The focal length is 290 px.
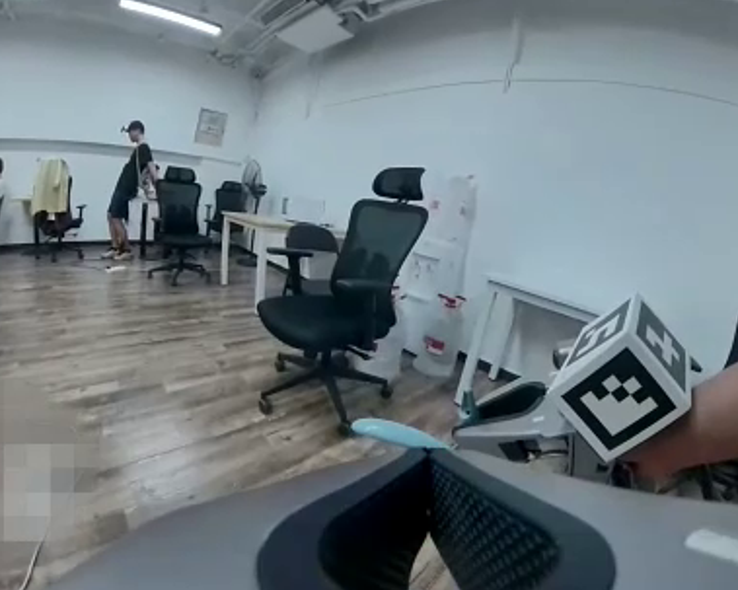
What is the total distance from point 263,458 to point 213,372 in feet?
2.204

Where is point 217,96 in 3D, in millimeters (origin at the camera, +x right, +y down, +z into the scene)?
(-2385, -2993, 3903)

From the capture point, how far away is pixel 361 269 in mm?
1491

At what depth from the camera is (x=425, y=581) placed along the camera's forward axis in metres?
0.611

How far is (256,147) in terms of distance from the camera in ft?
14.053

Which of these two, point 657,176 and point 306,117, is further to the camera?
point 306,117

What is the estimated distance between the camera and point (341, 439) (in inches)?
46.49

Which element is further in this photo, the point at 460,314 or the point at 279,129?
the point at 279,129

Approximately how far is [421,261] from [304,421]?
125.6 centimetres

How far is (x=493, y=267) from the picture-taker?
1891mm

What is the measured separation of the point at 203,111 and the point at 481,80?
404.8cm

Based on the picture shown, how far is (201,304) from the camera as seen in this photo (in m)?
2.362

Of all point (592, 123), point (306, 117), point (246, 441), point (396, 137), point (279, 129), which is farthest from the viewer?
point (279, 129)

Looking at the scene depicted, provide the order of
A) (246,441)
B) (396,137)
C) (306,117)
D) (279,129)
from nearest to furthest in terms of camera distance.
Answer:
1. (246,441)
2. (396,137)
3. (306,117)
4. (279,129)

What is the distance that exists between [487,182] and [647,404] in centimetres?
206.5

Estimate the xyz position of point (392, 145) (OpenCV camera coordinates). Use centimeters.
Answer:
(17.5, -132.0, 244.4)

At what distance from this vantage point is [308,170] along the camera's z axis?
3.310 m

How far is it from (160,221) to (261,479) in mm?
2812

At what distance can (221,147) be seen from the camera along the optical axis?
13.973 feet

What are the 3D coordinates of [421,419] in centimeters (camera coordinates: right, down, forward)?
(25.1, 62.6, 137.5)

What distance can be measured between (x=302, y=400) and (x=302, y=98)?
3.638 m

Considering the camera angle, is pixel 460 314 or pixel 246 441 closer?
pixel 246 441

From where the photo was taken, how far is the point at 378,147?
2.547 m
